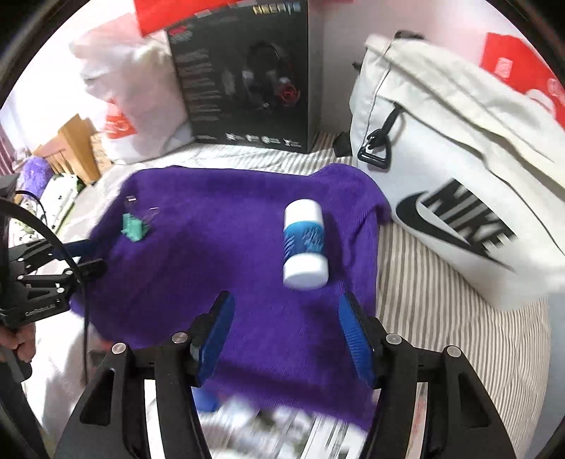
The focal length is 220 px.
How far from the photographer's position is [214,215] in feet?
0.793

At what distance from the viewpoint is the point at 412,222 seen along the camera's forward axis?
194 mm

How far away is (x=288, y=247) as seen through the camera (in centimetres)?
18.0

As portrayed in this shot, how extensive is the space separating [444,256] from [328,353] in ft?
0.503

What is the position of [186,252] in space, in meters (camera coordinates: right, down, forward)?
(-0.108, 0.014, 0.216)

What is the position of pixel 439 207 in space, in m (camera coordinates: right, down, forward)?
(0.137, -0.030, 0.160)

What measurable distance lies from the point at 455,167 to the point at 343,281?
0.471 ft

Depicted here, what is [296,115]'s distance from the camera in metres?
0.260

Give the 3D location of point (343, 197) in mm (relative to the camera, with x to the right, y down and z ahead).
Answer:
(57, -43, 211)

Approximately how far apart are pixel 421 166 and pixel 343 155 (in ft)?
0.537

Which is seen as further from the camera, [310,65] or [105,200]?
[105,200]

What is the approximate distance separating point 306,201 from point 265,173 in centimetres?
6.4

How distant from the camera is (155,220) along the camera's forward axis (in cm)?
24.5

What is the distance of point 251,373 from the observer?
0.149 metres

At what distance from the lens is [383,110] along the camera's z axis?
0.160 m

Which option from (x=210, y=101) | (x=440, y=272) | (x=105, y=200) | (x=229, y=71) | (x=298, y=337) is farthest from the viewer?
(x=105, y=200)

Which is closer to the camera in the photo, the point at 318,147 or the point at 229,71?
the point at 229,71

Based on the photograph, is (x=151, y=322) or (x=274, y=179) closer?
(x=151, y=322)

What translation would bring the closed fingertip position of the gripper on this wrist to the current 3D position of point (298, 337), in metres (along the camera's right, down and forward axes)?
(0.008, 0.042, 0.036)

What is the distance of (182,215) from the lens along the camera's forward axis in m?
0.245

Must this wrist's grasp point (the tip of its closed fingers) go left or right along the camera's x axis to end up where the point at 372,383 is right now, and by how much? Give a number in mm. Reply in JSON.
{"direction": "right", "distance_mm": 30}

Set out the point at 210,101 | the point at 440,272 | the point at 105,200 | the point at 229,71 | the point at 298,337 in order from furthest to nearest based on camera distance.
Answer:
the point at 105,200, the point at 210,101, the point at 229,71, the point at 440,272, the point at 298,337

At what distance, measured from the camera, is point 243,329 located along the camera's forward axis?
0.171m

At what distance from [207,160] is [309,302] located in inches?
10.78

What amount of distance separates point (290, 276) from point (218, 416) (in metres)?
0.138

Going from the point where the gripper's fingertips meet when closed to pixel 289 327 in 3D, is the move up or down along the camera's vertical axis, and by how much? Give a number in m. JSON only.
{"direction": "down", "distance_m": 0.036}

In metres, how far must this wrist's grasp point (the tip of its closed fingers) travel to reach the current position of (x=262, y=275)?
0.073
